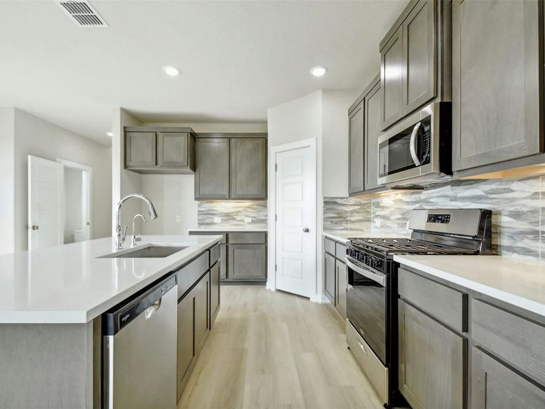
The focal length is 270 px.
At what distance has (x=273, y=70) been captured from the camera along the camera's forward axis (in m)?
2.86

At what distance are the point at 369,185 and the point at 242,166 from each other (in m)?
2.26

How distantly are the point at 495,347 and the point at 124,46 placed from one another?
3.25m

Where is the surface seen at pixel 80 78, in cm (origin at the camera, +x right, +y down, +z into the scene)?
(-220, -145, 306)

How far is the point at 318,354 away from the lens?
6.85ft

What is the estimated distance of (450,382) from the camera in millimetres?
1062

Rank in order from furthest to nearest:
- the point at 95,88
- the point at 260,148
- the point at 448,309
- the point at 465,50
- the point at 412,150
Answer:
1. the point at 260,148
2. the point at 95,88
3. the point at 412,150
4. the point at 465,50
5. the point at 448,309

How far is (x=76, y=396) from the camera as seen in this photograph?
0.71 meters

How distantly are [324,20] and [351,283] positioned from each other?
6.74ft

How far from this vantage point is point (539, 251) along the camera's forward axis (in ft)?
4.16

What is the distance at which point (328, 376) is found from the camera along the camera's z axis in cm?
181

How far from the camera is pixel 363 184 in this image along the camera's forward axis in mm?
2615

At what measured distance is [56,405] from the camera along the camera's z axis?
716 mm

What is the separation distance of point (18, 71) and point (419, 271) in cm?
420

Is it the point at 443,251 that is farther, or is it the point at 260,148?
the point at 260,148

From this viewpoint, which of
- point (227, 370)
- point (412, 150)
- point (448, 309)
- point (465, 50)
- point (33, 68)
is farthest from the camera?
point (33, 68)

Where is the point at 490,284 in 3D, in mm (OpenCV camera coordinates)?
(731, 268, 895)

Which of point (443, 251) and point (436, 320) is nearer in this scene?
point (436, 320)

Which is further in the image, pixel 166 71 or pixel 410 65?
pixel 166 71

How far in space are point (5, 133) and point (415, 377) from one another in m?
5.59

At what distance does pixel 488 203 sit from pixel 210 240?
6.47ft

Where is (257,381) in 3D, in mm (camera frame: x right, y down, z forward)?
(-102, 1168, 1765)

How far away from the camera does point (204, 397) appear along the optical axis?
1.61m
